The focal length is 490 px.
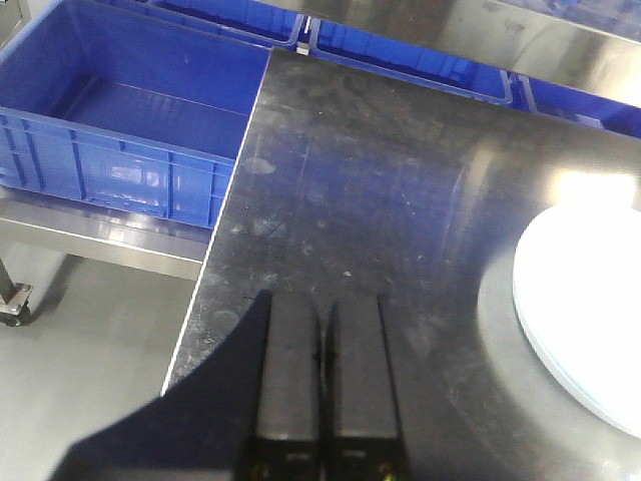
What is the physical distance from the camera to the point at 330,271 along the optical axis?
1.109 ft

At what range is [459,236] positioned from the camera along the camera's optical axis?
38.4cm

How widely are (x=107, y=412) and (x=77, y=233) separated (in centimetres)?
43.0

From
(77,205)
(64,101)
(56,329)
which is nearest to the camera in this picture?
(77,205)

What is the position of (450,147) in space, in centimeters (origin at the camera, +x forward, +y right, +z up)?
(45.2, 12.7, 6.4)

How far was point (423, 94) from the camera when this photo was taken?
49.9 cm

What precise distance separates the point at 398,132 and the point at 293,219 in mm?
151

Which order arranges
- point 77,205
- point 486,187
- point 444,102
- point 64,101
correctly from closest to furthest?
point 486,187, point 444,102, point 77,205, point 64,101

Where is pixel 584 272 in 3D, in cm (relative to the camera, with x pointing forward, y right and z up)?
(37.6, 20.5, -4.0)

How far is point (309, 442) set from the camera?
7.4 centimetres

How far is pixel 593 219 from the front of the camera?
40.3 cm

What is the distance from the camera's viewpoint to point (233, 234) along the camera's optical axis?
34.0 centimetres

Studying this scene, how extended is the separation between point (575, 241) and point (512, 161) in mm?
101

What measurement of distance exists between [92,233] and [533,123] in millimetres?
632

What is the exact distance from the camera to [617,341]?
35.3cm

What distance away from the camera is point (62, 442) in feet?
3.06

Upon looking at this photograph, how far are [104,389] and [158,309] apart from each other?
0.21 metres

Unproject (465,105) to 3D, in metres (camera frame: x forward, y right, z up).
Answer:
(0.501, 0.156, 0.113)

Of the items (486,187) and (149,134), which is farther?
(149,134)

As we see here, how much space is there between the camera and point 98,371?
1044 millimetres

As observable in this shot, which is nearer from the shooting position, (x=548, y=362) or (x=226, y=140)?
(x=548, y=362)

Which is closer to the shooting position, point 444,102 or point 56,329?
point 444,102
